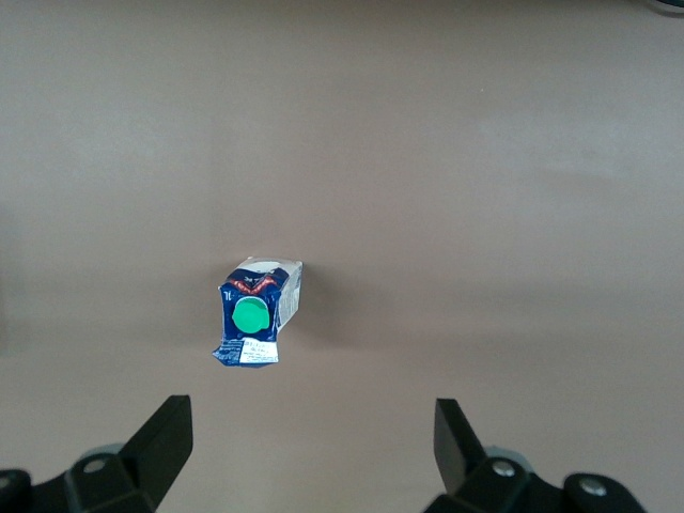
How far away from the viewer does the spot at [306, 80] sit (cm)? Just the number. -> 54
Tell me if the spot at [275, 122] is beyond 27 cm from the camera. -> Yes
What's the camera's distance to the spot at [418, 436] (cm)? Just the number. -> 61
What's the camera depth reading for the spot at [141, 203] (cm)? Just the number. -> 56
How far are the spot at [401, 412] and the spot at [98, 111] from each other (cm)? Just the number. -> 59
